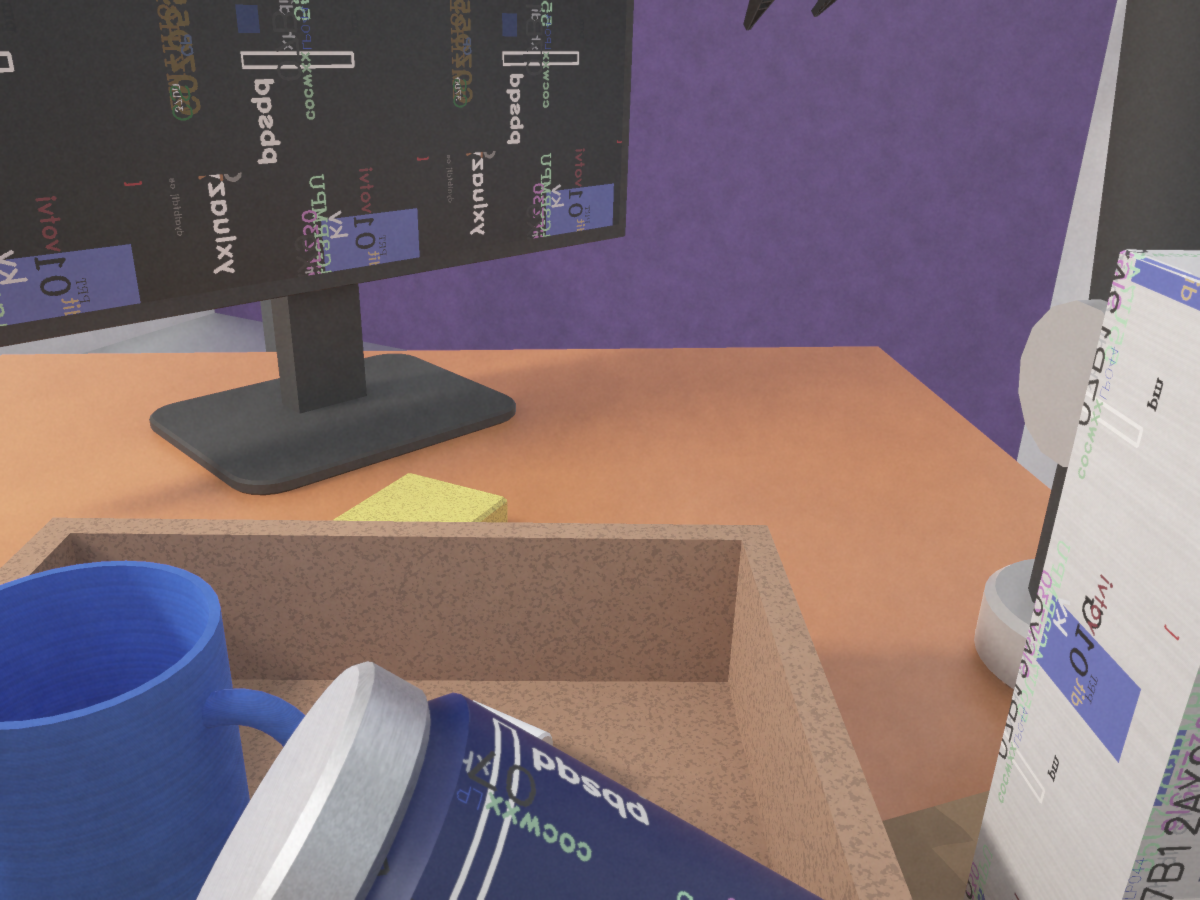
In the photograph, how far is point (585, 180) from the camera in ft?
2.638

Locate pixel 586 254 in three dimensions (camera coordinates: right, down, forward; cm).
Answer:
(-4.1, -59.5, 297.3)

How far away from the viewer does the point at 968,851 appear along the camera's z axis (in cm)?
35.2

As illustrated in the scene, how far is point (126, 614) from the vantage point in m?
0.315

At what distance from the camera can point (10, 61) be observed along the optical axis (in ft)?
1.640

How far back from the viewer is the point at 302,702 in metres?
0.414

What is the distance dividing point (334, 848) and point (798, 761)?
189 mm

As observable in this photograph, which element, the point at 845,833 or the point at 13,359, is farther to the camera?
the point at 13,359

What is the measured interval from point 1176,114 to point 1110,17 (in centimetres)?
222.1

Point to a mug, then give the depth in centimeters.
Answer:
[130,755], 25.4 centimeters

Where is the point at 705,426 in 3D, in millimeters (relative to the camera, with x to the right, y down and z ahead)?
(78, -17, 718)

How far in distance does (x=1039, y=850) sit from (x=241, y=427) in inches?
21.95

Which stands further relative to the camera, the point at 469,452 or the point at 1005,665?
the point at 469,452

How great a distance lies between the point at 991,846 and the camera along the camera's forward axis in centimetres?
29.0

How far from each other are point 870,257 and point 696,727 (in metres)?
2.383

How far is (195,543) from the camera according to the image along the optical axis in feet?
1.309

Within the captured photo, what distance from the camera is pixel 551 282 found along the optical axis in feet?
10.044

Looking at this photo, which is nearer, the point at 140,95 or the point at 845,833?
the point at 845,833
